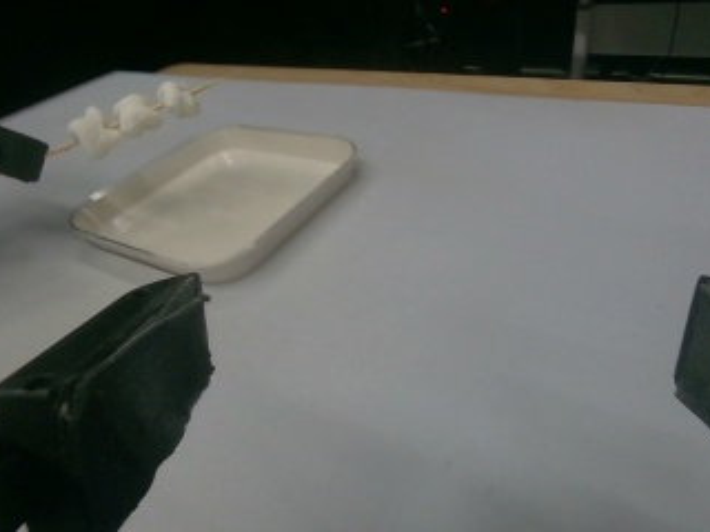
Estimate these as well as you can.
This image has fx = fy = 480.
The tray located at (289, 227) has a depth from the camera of 11.1 in.
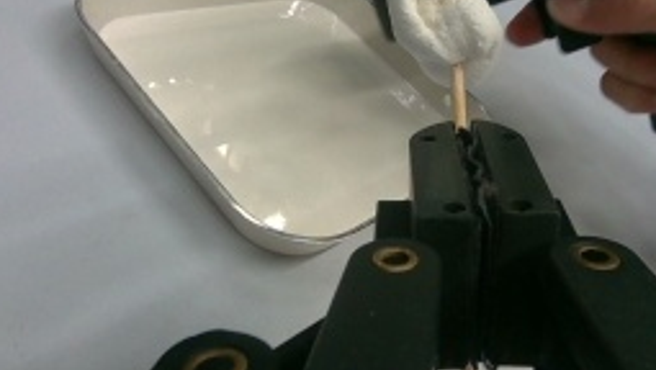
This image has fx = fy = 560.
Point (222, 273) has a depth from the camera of 7.4 in.
